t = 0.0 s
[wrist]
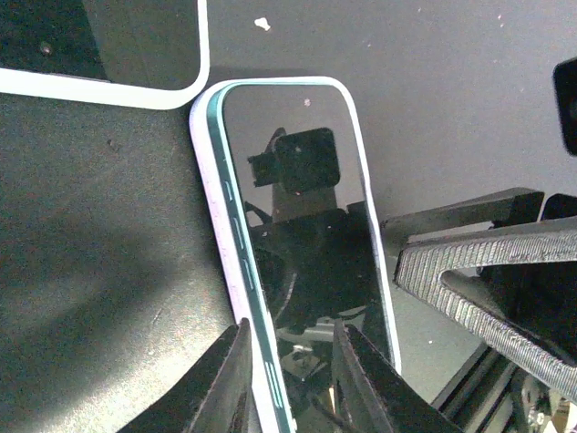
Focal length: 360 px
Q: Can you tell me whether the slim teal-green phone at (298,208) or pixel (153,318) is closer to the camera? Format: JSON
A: {"result": "pixel (153,318)"}
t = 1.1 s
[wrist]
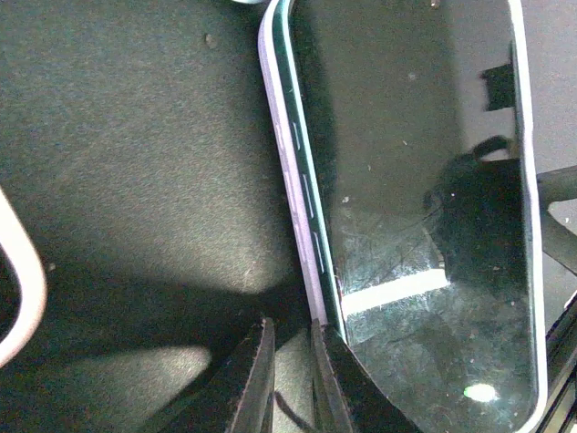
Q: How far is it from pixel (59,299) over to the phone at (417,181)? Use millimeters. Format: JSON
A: {"result_mm": 105}
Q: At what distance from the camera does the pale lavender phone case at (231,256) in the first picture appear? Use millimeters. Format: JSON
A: {"result_mm": 126}
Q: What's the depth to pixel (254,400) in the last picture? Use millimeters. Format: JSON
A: {"result_mm": 61}
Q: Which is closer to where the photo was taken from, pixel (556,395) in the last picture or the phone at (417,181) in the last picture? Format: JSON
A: {"result": "phone at (417,181) in the last picture"}
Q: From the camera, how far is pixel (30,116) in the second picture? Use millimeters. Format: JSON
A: {"result_mm": 64}
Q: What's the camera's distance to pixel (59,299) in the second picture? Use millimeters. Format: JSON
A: {"result_mm": 68}
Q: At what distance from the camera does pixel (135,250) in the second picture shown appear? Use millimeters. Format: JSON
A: {"result_mm": 77}
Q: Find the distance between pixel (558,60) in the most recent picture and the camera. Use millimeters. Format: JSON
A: {"result_mm": 214}
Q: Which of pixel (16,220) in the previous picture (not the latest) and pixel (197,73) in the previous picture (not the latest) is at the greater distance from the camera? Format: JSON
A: {"result": "pixel (197,73) in the previous picture (not the latest)"}
